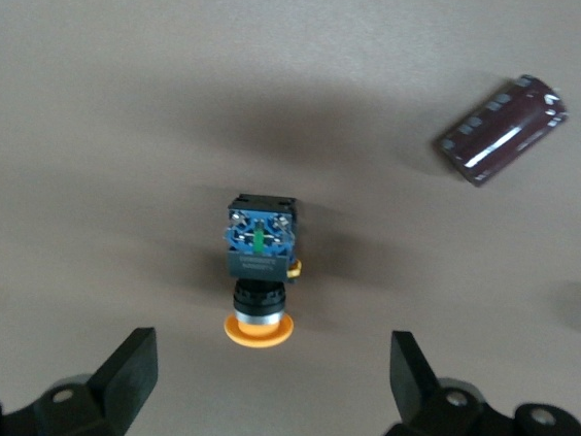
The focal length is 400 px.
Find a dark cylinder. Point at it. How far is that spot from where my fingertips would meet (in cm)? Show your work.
Where the fingertips would meet: pixel (277, 339), depth ≈ 16.4 cm
Dark cylinder: pixel (502, 130), depth ≈ 18.4 cm
Forward = object depth − fingertip depth = 18.4 − 16.4 = 2.0 cm
Right of the fingertips ≈ 10.3 cm
Down from the fingertips ≈ -9.0 cm
Total distance = √(forward² + right² + down²) = √(2.0² + 10.3² + (-9.0)²) = 13.8 cm
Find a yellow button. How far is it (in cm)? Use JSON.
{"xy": [259, 266], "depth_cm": 20.8}
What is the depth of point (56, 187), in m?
0.231
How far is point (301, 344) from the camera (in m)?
0.252
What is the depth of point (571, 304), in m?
0.233
